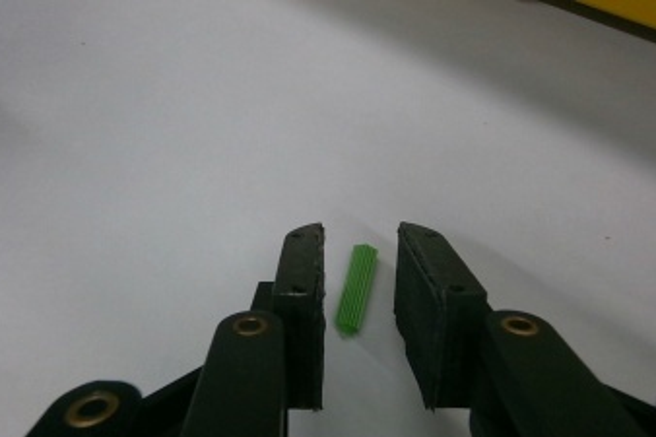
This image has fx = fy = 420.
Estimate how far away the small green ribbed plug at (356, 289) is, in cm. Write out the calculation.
Physical size ≈ 2.6 cm
Opposite edges: (345, 335), (368, 244)
Size in pixels = √((368 - 345)² + (335 - 244)²) = 94 px
Depth = focal length · physical size / size in pixels = 420 · 2.6 / 94 = 11.6 cm
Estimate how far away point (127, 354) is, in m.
0.117
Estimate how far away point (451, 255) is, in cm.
8.2
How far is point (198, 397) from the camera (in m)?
0.054
